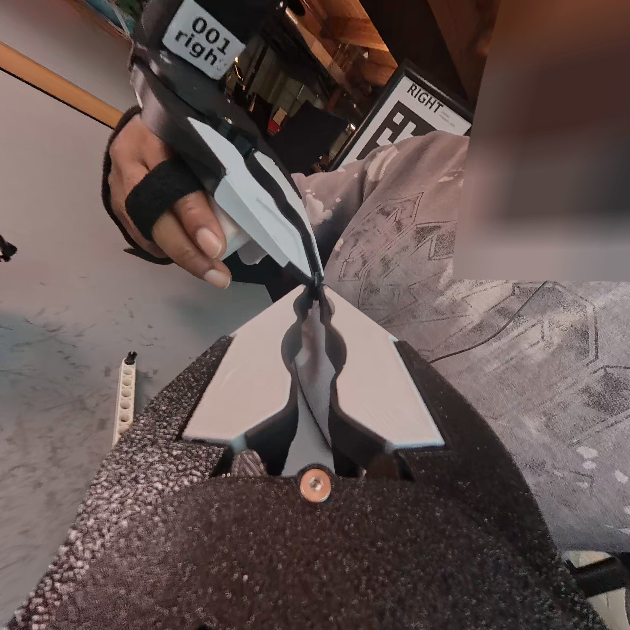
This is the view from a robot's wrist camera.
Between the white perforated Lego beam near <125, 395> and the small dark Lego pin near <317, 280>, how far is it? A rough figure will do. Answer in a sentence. The direct distance between the small dark Lego pin near <317, 280> and the white perforated Lego beam near <125, 395> works out to 142 mm.
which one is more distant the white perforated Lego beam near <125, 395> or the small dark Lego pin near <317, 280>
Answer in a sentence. Of the white perforated Lego beam near <125, 395> and the small dark Lego pin near <317, 280>, the more remote from the camera is the white perforated Lego beam.
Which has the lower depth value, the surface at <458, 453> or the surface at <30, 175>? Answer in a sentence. Comparing the surface at <458, 453> and the surface at <30, 175>, the smaller distance from the camera belongs to the surface at <458, 453>.
